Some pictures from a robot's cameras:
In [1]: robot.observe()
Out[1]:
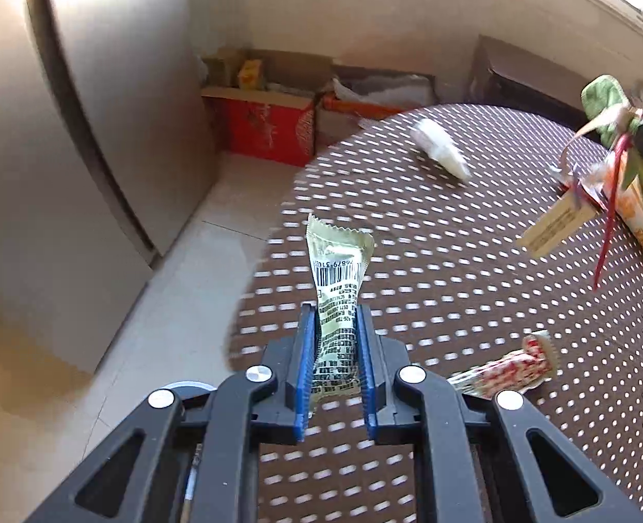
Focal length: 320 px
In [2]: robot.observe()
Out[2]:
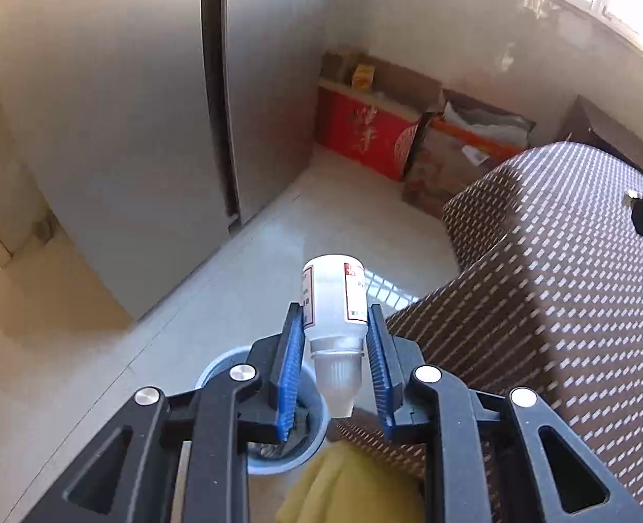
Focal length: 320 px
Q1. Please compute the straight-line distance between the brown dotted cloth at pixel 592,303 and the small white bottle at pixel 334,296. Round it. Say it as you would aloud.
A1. nineteen centimetres

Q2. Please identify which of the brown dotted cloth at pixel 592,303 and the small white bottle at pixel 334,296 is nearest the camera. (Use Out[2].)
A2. the small white bottle

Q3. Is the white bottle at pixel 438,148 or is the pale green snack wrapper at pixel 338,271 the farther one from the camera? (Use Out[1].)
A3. the white bottle

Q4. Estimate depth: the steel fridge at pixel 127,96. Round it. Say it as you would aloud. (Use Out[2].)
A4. forty-three centimetres

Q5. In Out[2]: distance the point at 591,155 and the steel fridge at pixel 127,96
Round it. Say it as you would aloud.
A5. seventy-four centimetres

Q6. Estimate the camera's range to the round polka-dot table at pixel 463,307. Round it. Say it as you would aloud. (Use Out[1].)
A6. eighteen centimetres

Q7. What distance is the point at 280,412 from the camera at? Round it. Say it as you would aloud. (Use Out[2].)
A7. seven centimetres

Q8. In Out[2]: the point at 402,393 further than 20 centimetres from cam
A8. no

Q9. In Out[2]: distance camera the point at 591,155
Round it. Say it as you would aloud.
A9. thirty centimetres

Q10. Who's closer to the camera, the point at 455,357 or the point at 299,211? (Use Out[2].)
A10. the point at 455,357

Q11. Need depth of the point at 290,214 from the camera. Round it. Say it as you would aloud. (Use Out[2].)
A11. one hundred nine centimetres

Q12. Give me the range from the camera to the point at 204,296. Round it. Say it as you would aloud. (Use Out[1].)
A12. ninety-two centimetres

